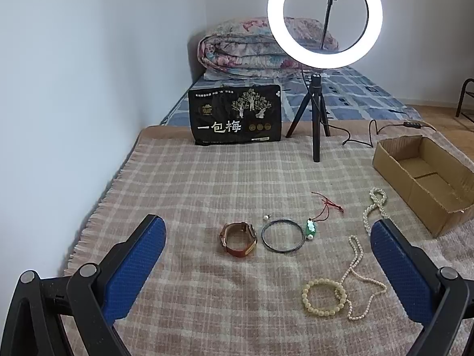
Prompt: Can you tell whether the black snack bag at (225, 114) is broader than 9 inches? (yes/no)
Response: no

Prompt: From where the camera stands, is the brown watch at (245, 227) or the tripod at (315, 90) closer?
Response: The brown watch is in front.

